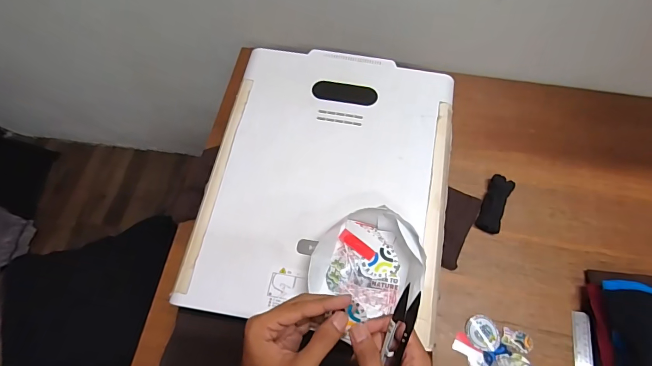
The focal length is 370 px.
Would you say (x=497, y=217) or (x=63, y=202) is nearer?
(x=497, y=217)

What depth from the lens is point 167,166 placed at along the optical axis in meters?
1.842

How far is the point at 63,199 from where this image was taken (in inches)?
65.84

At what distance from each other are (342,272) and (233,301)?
0.554 ft

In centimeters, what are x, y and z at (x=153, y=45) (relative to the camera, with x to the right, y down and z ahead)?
(-79.9, -64.0, 177.5)

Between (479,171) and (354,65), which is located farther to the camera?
(479,171)

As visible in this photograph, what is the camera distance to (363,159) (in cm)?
64.2

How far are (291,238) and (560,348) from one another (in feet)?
1.784

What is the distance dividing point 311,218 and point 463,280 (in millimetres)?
341

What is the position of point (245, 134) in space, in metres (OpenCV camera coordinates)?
(-0.143, -0.087, 0.669)

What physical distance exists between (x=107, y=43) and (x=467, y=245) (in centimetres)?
173.7

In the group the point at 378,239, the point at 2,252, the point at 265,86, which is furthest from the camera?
the point at 2,252

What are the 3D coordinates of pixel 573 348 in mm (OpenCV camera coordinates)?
(462, 309, 654)

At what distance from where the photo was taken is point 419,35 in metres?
0.923

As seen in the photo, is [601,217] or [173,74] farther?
[173,74]

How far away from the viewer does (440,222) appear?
599 millimetres

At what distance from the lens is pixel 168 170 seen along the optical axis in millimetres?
1840

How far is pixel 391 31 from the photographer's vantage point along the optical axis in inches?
35.65

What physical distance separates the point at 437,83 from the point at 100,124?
176.7cm

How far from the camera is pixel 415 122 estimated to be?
663 millimetres

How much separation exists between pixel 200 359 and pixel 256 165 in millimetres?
357

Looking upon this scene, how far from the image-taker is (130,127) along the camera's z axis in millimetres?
1782

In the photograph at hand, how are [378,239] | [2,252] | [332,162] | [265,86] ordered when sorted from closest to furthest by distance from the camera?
[378,239]
[332,162]
[265,86]
[2,252]
